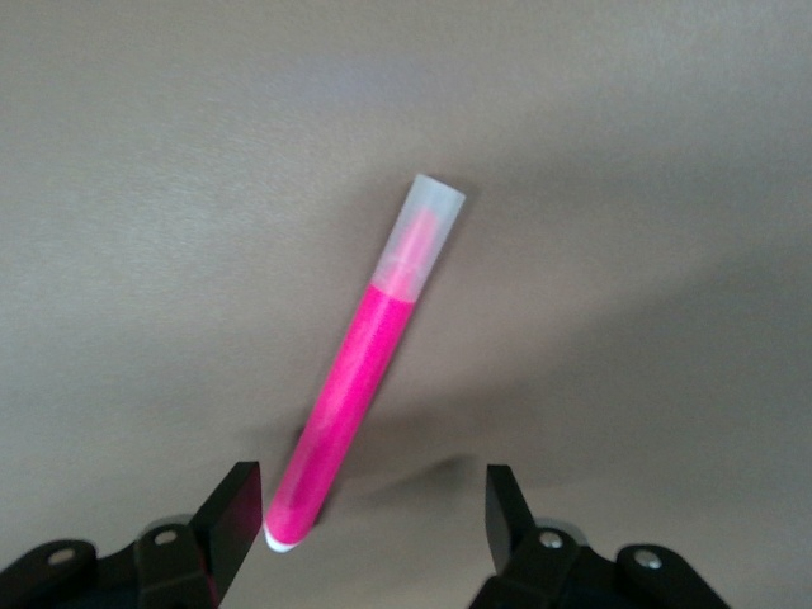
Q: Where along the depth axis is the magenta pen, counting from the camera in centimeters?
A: around 14.4 cm
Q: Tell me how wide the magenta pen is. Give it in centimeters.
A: around 1.5 cm
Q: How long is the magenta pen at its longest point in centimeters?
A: around 13.2 cm
